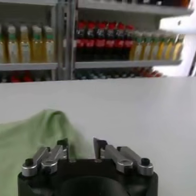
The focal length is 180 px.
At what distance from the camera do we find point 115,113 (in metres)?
0.436

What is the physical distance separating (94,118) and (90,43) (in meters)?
0.835

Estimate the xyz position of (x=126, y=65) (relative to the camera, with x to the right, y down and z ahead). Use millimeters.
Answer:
(195, -231, 1279)

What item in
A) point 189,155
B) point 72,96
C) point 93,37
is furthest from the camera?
point 93,37

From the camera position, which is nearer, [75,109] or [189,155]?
[189,155]

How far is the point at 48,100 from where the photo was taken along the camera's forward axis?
447mm

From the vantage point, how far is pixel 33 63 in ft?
3.331

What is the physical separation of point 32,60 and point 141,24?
3.524 feet

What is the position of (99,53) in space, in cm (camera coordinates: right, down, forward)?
(0.8, -30.1, 118.9)

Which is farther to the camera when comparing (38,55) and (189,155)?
(38,55)

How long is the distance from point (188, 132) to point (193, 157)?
0.082 meters

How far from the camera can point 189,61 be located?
94.60 inches

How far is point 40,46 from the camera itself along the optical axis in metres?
1.012

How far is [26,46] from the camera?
0.973m

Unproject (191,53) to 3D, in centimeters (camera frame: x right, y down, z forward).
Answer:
(116.1, -56.9, 240.0)

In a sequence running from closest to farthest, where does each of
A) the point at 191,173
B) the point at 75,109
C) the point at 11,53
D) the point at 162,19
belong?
the point at 191,173
the point at 75,109
the point at 11,53
the point at 162,19

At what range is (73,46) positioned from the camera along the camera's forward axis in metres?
0.953

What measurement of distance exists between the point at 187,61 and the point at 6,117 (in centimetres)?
247.8

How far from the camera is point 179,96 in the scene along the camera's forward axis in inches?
23.50

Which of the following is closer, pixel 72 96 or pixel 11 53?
pixel 72 96

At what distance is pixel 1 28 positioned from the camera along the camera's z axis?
3.069ft

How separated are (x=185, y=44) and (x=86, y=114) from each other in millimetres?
2280

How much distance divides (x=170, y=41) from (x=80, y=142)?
4.280 feet
